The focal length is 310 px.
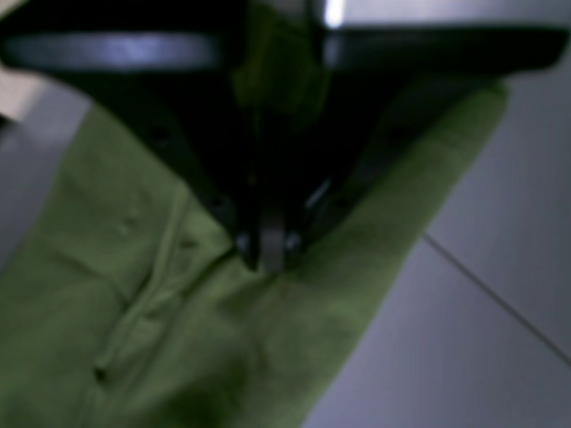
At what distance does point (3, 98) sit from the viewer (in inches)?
37.86

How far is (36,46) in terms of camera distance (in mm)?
55

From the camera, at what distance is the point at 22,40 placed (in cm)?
5.4

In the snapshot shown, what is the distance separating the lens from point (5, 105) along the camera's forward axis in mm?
961
